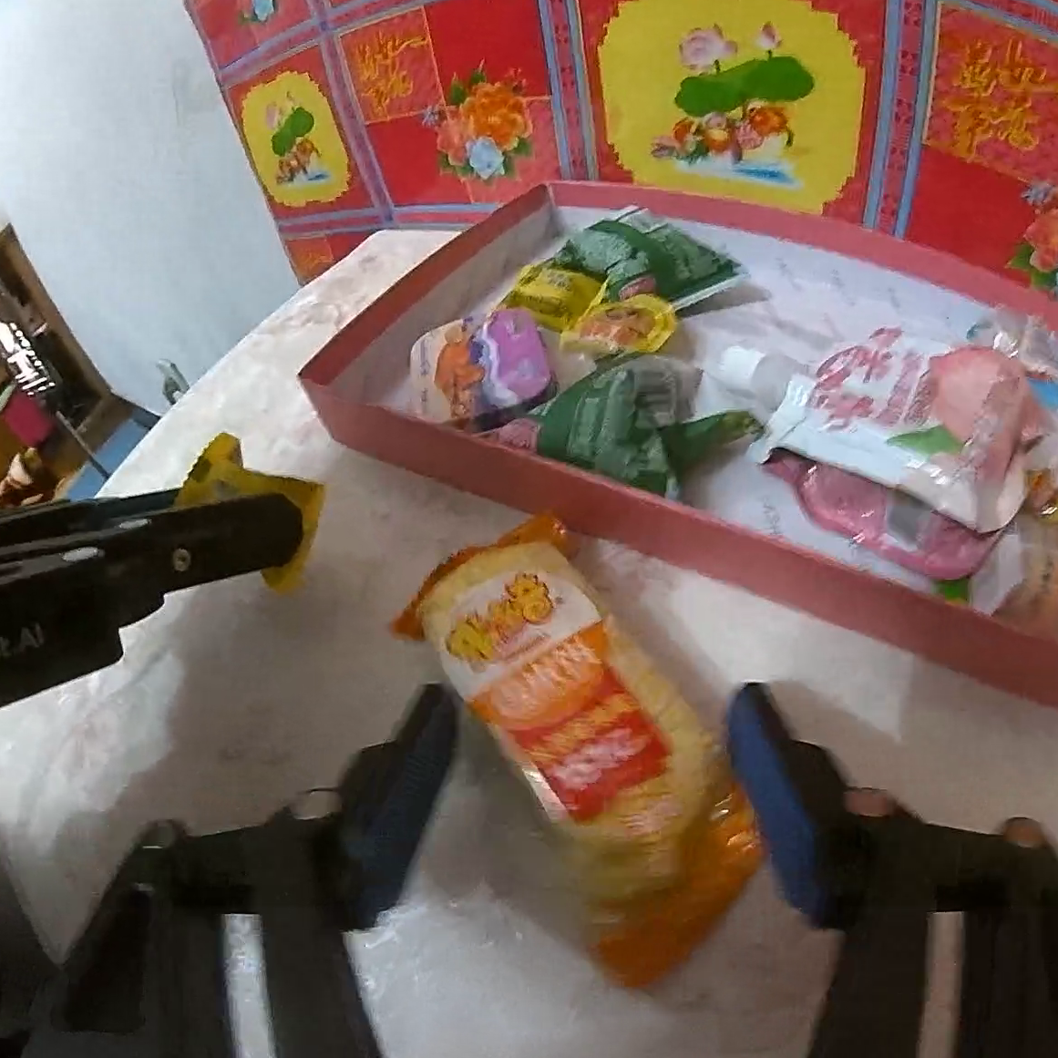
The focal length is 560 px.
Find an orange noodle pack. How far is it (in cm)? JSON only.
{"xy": [638, 795], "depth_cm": 10.0}
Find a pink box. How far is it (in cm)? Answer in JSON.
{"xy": [527, 477], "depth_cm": 14.3}
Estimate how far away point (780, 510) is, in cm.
15.6
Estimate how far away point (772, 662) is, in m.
0.133
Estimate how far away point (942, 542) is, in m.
0.125
